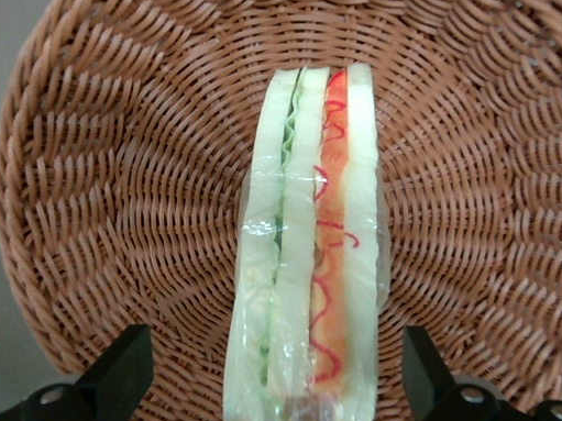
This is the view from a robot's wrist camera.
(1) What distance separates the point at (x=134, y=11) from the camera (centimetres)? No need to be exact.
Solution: 19 cm
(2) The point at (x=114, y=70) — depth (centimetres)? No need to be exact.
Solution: 21 cm
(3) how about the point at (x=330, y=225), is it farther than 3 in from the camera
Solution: Yes
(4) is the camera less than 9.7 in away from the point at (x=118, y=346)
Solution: Yes
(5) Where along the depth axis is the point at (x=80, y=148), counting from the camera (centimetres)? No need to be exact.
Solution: 22 cm
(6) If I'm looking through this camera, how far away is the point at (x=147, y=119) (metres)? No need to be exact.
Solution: 0.23 m
